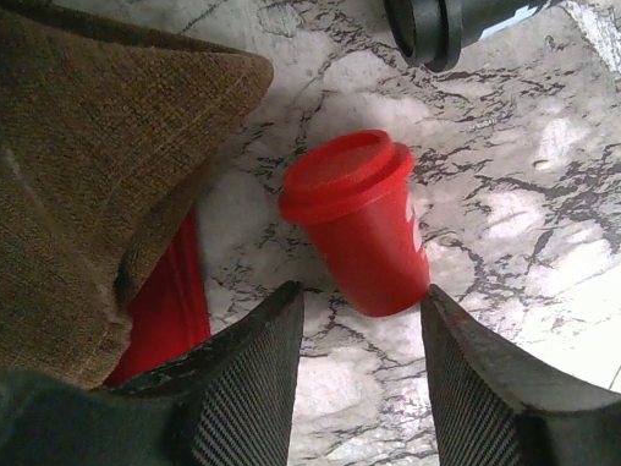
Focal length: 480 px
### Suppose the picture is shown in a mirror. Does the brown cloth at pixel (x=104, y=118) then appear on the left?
no

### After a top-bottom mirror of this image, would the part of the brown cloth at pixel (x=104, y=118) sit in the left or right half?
left

